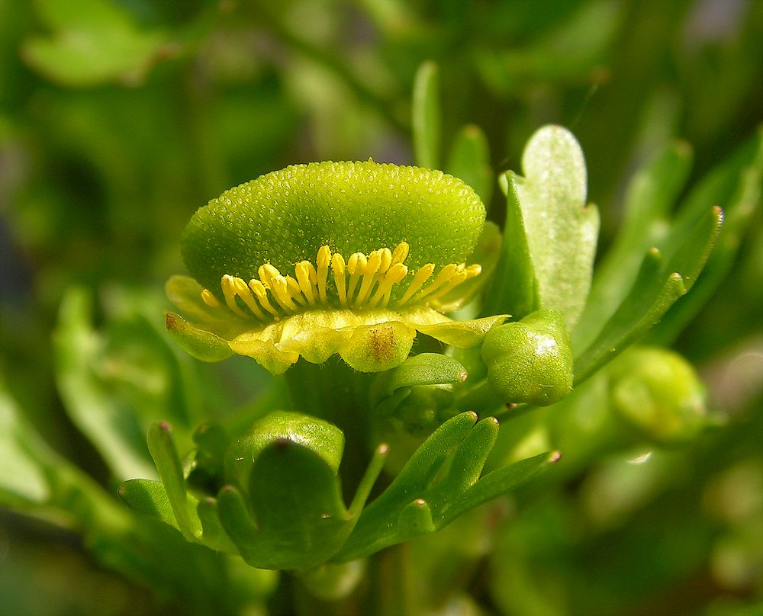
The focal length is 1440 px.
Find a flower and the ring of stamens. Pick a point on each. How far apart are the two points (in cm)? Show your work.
Flower: at (329, 265), depth ~ 4.7 cm
Ring of stamens: at (348, 285), depth ~ 4.8 cm
Offset in the image plane ~ 0.1 cm
Depth offset = 4.8 - 4.7 = 0.1 cm
Straight-line distance = sqrt(offset in the image plane**2 + depth offset**2) = sqrt(0.1**2 + 0.1**2) = 0.1 cm
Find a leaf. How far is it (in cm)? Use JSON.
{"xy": [557, 220], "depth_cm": 5.2}
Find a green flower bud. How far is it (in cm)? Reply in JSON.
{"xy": [281, 435], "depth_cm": 4.5}
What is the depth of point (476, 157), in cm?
5.8
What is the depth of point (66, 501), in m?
0.060
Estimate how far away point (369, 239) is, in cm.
4.7
